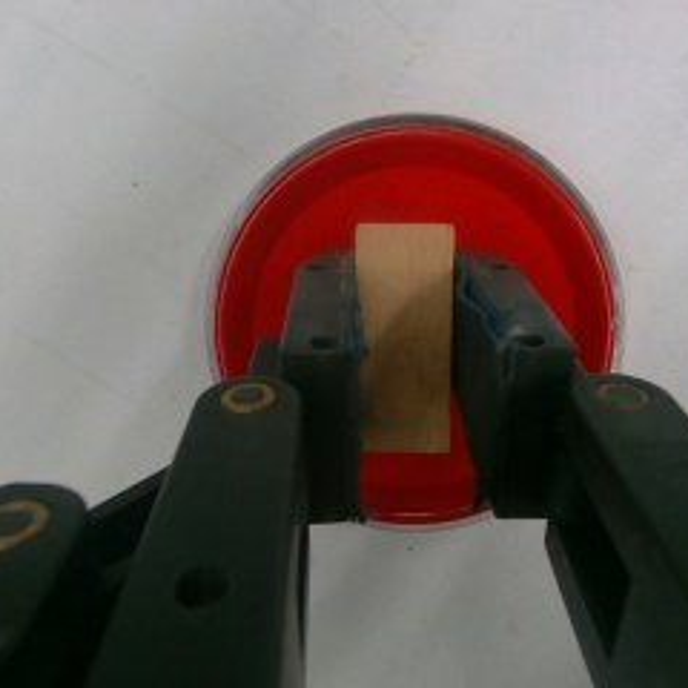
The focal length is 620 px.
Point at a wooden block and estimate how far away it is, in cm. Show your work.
Pixel: (405, 250)
Edges: (405, 225), (405, 451)
Size in pixels = 451 - 225 = 226 px
Actual size ≈ 3.8 cm
Distance = focal length · actual size / size in pixels = 620 · 3.8 / 226 = 10.4 cm
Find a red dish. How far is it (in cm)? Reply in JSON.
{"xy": [417, 167], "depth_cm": 11.8}
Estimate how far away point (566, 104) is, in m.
0.126
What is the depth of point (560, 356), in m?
0.080
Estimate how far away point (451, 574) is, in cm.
14.0
